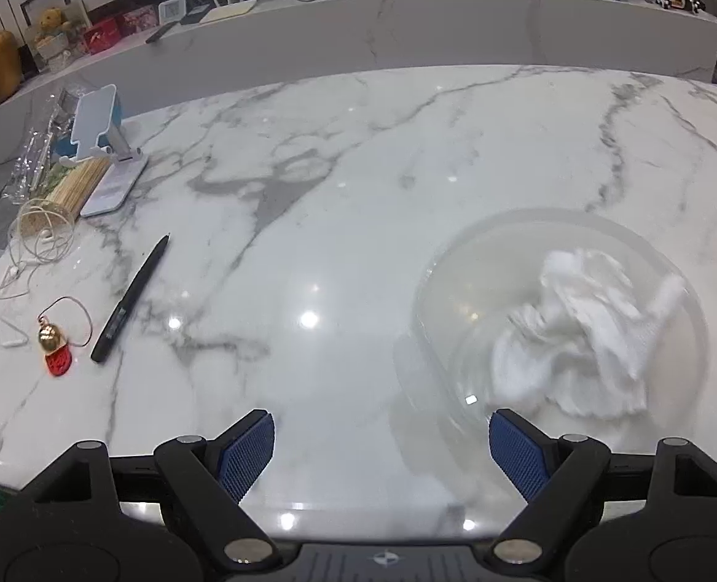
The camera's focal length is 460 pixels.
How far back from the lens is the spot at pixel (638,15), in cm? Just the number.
111.3

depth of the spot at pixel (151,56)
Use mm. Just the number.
1377

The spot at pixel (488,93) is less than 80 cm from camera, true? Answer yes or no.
yes

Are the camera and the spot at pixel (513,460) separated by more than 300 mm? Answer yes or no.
no

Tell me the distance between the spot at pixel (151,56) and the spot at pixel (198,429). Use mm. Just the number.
1579

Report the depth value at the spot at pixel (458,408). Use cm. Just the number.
26.8

